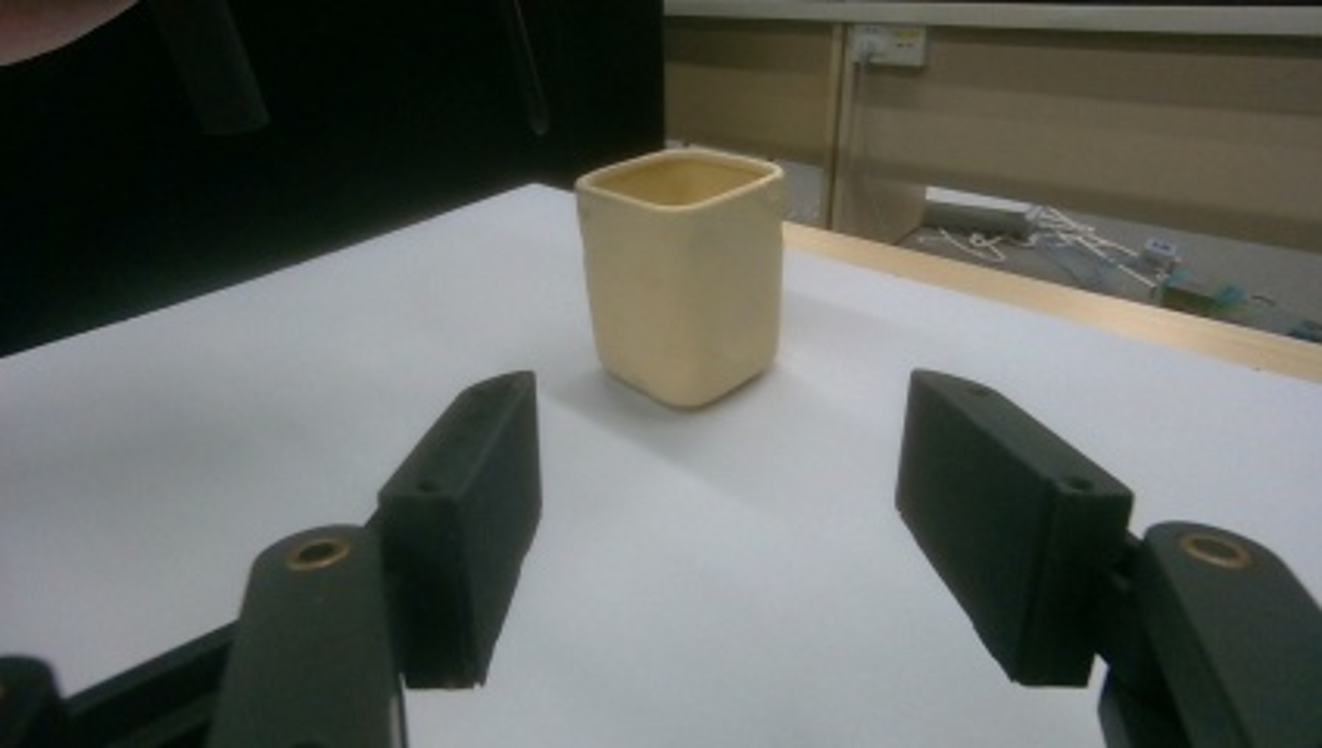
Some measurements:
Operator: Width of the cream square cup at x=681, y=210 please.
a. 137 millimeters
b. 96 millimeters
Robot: b
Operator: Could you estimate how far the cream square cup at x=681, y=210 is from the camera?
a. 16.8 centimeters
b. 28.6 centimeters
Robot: b
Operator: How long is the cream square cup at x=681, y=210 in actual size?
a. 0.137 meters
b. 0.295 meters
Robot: a
